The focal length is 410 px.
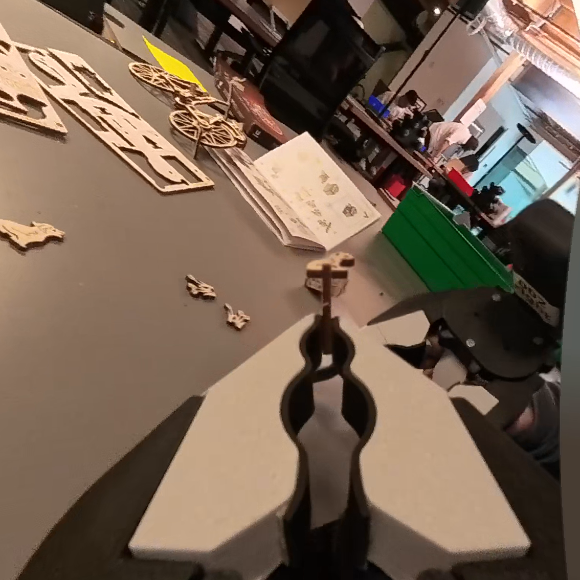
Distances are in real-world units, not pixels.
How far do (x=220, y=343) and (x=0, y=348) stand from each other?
11.3cm

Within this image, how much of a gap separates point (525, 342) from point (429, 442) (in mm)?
209

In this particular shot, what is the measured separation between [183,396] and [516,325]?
0.689 ft

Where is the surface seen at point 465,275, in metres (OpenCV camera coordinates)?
(0.297, -0.020, 0.679)

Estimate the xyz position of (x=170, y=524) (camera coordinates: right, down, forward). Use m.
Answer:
(-0.019, 0.039, 0.064)

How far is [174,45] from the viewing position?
411.4cm

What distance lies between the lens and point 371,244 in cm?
69.3

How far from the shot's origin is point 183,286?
28.7 cm

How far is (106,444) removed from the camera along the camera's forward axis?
0.170 m

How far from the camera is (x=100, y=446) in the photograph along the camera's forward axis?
16.8cm

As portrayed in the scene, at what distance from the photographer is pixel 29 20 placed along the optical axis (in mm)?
457

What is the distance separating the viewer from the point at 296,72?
232.1cm

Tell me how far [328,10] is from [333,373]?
89.39 inches

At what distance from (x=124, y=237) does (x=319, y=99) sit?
2.395 metres

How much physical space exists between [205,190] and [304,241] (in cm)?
11.3

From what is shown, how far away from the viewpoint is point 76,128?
0.357 m

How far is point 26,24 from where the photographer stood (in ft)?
1.453

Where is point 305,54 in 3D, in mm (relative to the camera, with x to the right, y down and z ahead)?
(97, -1119, 2266)
